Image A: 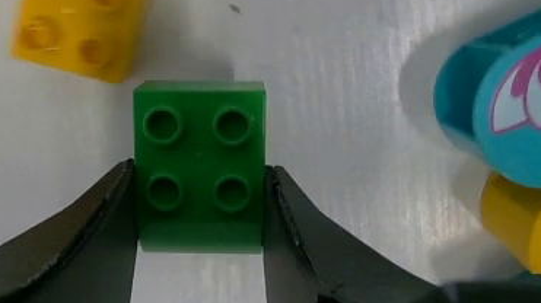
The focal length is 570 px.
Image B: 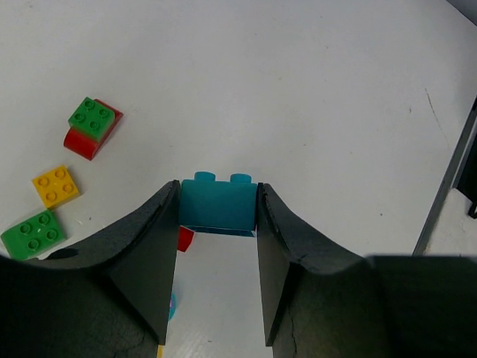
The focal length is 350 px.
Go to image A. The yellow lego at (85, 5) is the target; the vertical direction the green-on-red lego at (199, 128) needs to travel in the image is up.
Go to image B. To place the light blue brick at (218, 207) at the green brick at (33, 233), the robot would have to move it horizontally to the left in the image.
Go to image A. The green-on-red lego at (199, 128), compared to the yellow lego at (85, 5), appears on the right side in the image.
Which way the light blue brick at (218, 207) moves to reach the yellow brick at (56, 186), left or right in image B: left.
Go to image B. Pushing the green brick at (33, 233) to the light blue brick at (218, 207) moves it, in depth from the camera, closer
